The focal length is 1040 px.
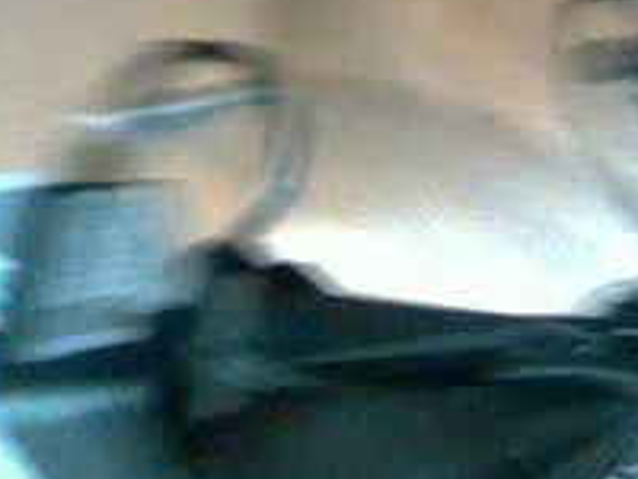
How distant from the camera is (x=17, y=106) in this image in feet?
2.810

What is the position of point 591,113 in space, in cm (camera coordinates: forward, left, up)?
(39.6, -10.7, 5.0)

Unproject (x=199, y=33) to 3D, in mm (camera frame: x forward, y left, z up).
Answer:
(868, 92, 167)

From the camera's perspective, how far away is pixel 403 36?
593 mm

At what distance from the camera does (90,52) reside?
0.852 m

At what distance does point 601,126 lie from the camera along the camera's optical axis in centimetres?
38.9

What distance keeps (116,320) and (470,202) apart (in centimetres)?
37.7

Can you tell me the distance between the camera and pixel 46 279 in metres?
0.170

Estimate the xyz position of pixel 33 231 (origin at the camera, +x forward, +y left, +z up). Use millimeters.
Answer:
(173, 43, 2)

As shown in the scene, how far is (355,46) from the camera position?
686 millimetres

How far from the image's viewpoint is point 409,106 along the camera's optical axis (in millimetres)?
605

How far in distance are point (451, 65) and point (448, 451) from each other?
1.178ft

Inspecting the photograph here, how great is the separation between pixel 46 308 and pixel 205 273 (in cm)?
6.7

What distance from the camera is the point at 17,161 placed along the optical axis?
87.4 cm

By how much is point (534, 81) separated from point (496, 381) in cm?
26.3

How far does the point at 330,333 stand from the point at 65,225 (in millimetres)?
60

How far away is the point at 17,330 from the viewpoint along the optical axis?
0.545ft
